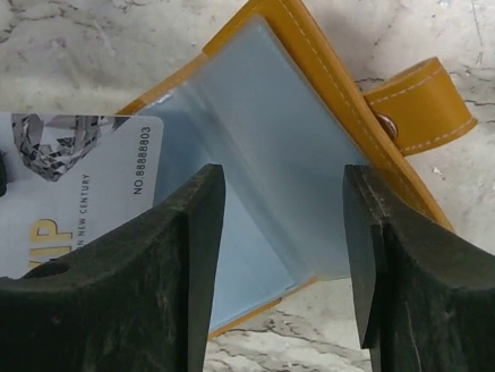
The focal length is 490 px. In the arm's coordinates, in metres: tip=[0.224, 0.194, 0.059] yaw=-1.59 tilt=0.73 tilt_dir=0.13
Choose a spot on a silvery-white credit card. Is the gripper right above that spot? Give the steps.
Silvery-white credit card: at (82, 159)
Going straight down, the gripper lands at: (290, 164)
Gap right in the image ≈ -0.062 m
Gap up in the image ≈ 0.006 m
Image right, in the arm's axes = (cos(yaw), sin(yaw)) = (cos(-1.59), sin(-1.59)) = (-0.019, -1.000)
Image up, in the arm's axes = (-sin(yaw), cos(yaw)) = (1.000, -0.019)
Move = gap right × image right + gap up × image up = -0.062 × (-0.019, -1.000) + 0.006 × (1.000, -0.019) = (0.007, 0.062) m
New position = tip + move = (0.224, 0.194) + (0.007, 0.062) = (0.231, 0.256) m
Length of the move = √(0.007² + 0.062²) = 0.062 m
Lined up (within 0.02 m)? 0.062 ≥ 0.02, so no
